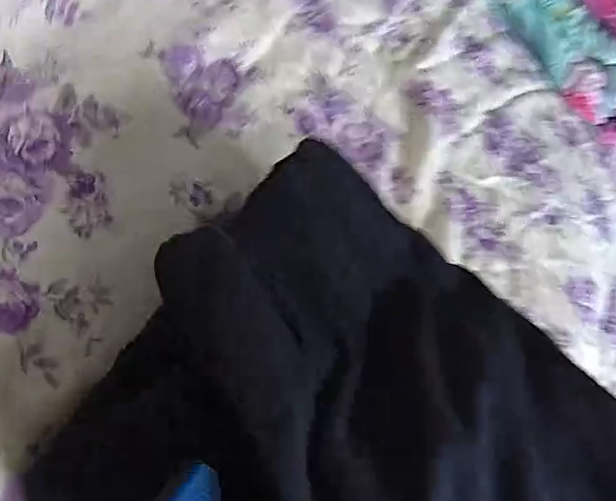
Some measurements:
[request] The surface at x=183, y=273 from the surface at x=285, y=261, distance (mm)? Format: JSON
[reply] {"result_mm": 33}
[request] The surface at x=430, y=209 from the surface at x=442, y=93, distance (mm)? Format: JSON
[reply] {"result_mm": 101}
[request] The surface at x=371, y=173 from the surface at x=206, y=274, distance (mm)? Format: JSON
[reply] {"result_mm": 134}
